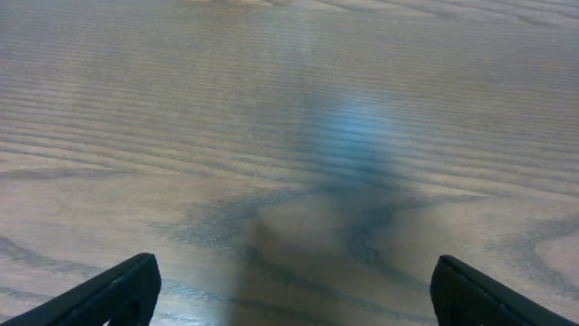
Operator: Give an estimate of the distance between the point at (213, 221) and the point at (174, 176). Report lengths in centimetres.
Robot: I'd say 4.4 cm.
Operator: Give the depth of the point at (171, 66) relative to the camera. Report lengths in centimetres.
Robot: It's 25.0 cm away.
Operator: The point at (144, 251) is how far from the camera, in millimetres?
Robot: I'd estimate 188 mm.
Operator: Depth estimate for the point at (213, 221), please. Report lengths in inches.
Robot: Roughly 7.7 in from the viewpoint.
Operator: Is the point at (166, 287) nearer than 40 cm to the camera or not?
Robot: yes
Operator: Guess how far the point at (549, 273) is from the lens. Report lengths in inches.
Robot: 7.3 in from the camera.
